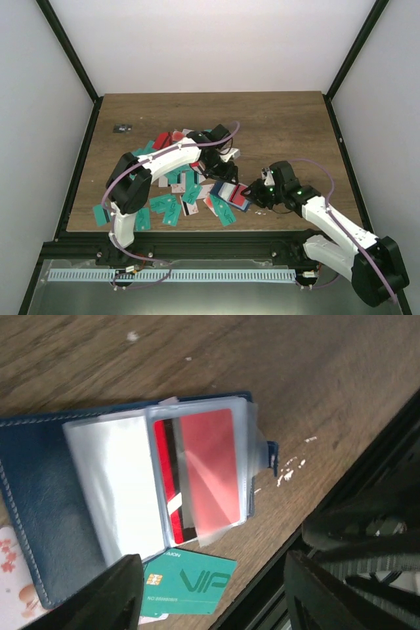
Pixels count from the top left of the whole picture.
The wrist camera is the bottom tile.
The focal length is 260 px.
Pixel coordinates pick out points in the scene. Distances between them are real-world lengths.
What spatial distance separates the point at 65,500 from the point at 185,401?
89 mm

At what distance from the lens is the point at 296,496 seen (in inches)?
10.03

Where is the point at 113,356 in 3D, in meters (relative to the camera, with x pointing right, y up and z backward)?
(-0.053, 0.064, -0.138)

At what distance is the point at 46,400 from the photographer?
0.127 m

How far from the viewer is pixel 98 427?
0.130m

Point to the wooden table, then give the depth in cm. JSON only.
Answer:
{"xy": [315, 367], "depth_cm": 22.1}

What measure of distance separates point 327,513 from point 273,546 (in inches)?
5.03

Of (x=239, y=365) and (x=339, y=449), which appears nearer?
(x=239, y=365)

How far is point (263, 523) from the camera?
0.240 metres

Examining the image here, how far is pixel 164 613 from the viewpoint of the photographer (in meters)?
0.203

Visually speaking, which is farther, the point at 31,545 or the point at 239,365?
the point at 239,365

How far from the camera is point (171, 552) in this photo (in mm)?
190

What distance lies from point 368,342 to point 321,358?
0.071 m

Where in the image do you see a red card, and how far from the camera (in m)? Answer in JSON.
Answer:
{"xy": [207, 466], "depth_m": 0.171}

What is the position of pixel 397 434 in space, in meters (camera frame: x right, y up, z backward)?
(0.243, 0.053, -0.335)

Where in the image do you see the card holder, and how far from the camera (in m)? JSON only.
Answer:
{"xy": [39, 479], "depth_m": 0.130}

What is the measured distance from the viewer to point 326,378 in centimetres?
23.3

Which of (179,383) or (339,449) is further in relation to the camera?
(339,449)

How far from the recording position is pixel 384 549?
0.104m

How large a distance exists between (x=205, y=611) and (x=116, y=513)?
5.40 inches
